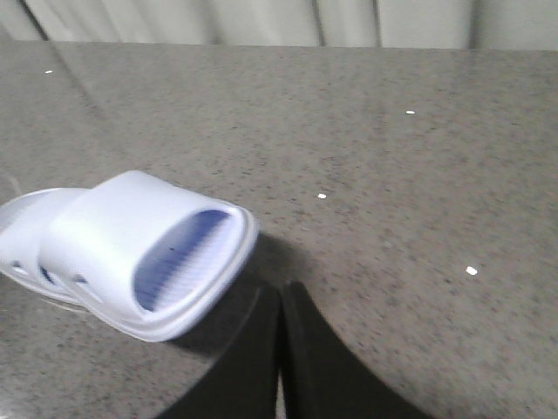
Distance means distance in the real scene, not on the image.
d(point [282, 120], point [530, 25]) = 251 mm
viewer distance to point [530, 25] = 404 mm
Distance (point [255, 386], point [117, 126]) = 525 mm
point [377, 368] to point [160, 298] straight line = 130 mm
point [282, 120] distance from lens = 448 mm
